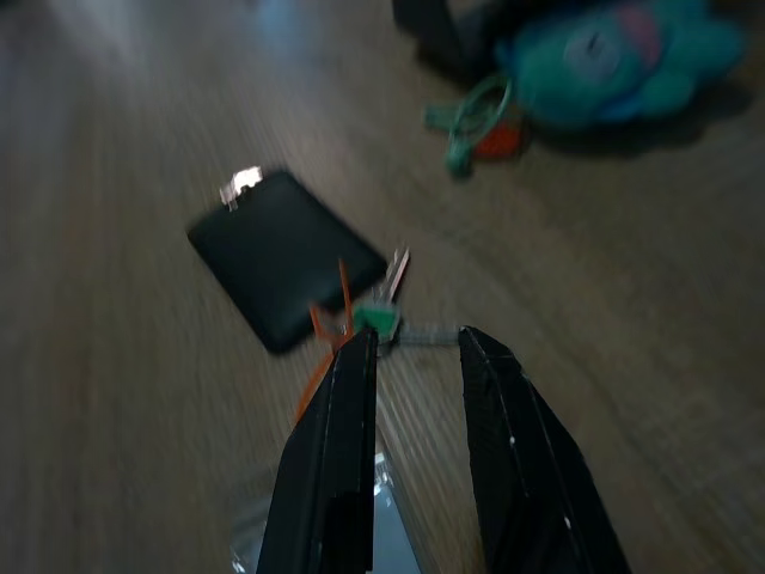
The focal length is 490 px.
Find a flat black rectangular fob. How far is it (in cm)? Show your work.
Location: (285, 257)
Edge pixels: (226, 291), (330, 210)
Size in the image = √((330 - 226)² + (291 - 210)²) = 132 px
Real size ≈ 6.5 cm
Depth = focal length · real size / size in the image = 490 · 6.5 / 132 = 24.1 cm
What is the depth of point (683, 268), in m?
0.181
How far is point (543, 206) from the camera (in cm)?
21.5
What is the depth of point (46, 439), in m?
0.216
